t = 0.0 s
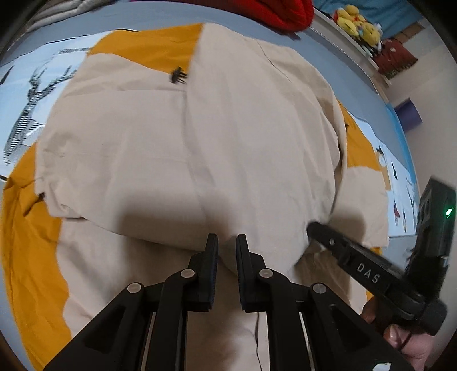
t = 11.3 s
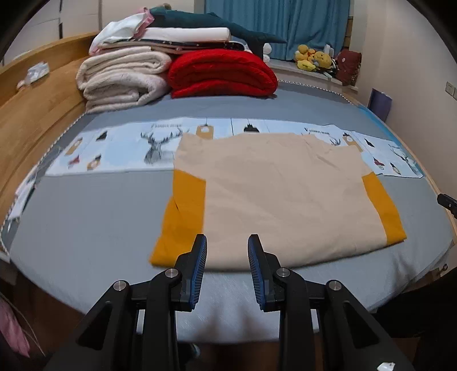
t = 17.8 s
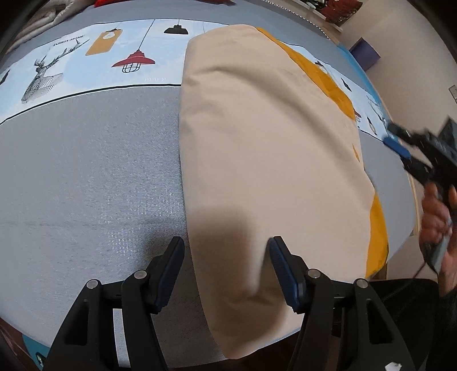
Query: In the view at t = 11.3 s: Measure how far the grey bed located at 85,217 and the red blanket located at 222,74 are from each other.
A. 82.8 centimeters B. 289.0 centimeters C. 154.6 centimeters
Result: A
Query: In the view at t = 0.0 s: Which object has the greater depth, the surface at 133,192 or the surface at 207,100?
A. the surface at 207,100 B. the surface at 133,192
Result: A
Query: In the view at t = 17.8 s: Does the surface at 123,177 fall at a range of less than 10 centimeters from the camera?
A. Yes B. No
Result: B
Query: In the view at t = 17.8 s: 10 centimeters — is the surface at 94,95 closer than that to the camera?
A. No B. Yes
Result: A
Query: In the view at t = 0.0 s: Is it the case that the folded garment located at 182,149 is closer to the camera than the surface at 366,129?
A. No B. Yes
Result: B
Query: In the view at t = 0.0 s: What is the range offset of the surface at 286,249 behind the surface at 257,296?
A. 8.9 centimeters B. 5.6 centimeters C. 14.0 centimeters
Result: A
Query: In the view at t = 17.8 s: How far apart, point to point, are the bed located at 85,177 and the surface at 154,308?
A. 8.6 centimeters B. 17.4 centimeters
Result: B
